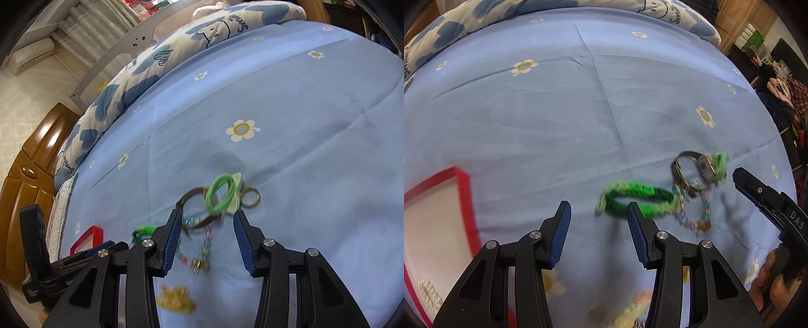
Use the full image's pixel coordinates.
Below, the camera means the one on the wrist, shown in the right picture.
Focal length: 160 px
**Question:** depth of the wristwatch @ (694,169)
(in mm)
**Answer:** 178 mm

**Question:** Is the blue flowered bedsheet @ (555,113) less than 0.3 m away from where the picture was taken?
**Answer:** yes

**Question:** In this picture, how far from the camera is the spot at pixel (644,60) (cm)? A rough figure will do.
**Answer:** 25 cm

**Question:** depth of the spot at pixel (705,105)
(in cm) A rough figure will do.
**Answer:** 24 cm

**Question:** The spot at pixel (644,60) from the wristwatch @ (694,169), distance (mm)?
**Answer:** 232 mm

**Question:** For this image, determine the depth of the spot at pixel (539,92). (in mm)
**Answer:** 184 mm

